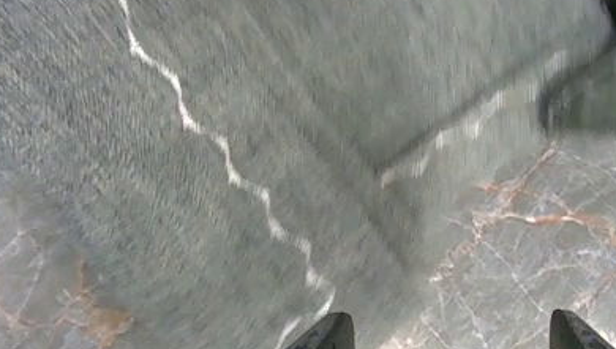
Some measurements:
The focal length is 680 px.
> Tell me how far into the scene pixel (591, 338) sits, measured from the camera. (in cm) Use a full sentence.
Pixel (591, 338) appears at a camera distance of 11.5 cm.
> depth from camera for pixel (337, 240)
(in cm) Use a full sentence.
Pixel (337, 240) has a depth from the camera of 23.1 cm.
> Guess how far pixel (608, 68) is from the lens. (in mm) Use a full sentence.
Looking through the camera, pixel (608, 68) is about 198 mm away.
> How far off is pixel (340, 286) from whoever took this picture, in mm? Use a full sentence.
Seen from the camera, pixel (340, 286) lies at a depth of 234 mm.
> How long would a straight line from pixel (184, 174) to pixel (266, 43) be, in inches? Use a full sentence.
Pixel (266, 43) lies at a distance from pixel (184, 174) of about 1.9 in.
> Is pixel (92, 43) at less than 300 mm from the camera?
Yes
